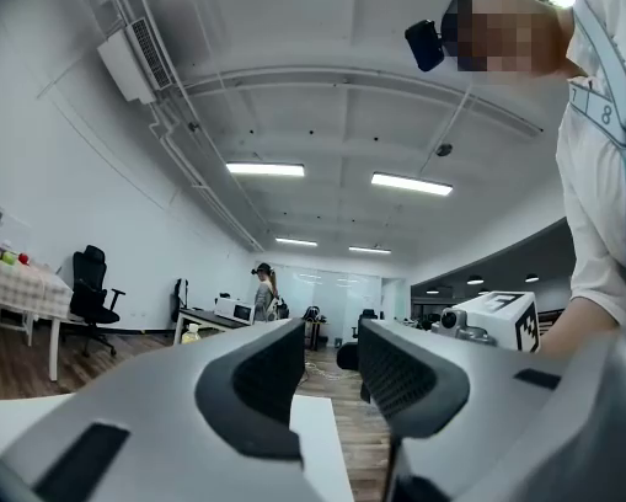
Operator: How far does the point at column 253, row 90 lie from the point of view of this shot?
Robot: 203.8 cm
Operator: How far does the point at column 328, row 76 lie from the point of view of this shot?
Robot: 167.1 cm
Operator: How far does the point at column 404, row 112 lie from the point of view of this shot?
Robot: 199.6 cm
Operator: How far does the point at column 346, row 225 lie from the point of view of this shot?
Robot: 574.9 cm
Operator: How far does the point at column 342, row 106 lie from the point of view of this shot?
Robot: 208.2 cm
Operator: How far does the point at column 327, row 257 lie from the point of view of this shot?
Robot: 599.5 cm
